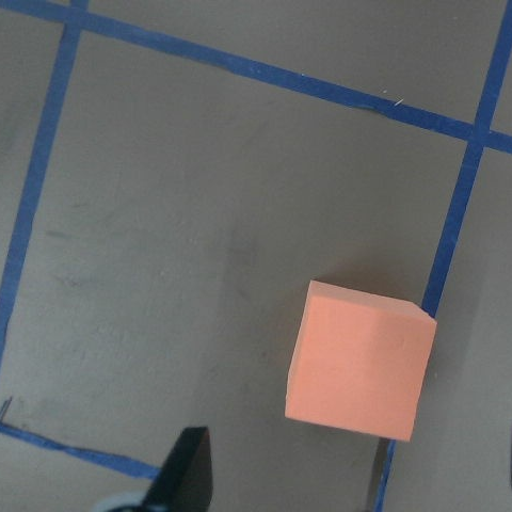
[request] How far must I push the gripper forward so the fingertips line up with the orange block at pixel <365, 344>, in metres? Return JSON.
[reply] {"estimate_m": 0.073}
